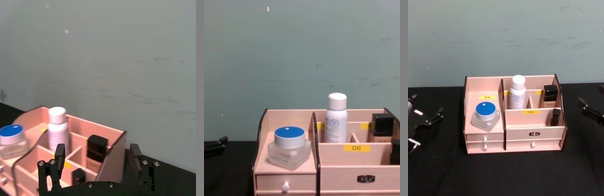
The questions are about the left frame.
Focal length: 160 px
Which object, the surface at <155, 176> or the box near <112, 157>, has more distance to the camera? The box near <112, 157>
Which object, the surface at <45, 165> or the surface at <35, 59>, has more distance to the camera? The surface at <35, 59>
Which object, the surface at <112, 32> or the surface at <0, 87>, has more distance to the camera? The surface at <0, 87>
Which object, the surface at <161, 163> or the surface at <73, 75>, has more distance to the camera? The surface at <73, 75>
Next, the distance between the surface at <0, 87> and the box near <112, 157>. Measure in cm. 79.4 cm
